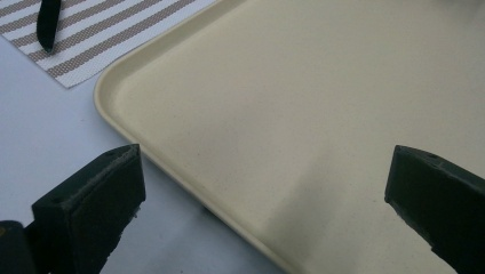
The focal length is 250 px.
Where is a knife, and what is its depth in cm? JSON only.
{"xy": [47, 18], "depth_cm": 19.1}
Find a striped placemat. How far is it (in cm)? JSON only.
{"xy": [105, 27], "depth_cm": 20.0}
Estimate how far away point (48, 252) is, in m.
0.055
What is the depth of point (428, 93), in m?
0.190
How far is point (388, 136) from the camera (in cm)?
16.4
